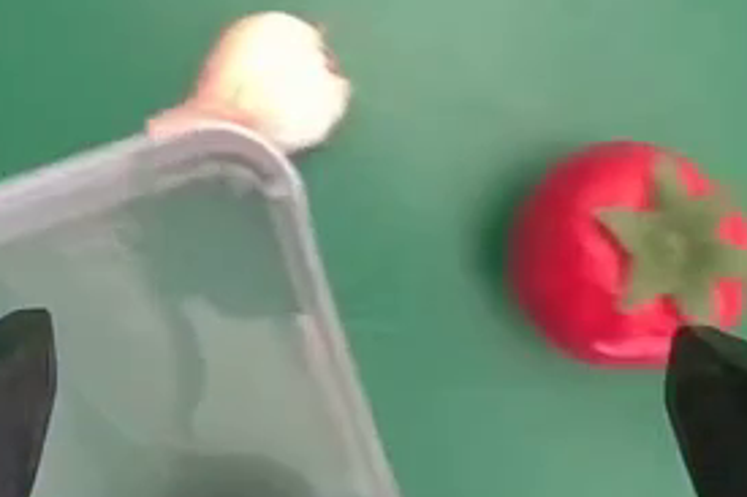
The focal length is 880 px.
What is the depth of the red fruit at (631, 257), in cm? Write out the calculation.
True size ≈ 6.1 cm
Edges: (550, 335), (710, 184)
Size in the image = √((710 − 550)² + (335 − 184)²) = 220 px
Depth = focal length × true size ÷ size in the image = 880 × 6.1 ÷ 220 = 24.4 cm
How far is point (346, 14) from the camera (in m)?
0.299
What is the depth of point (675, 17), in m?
0.295
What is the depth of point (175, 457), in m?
0.310
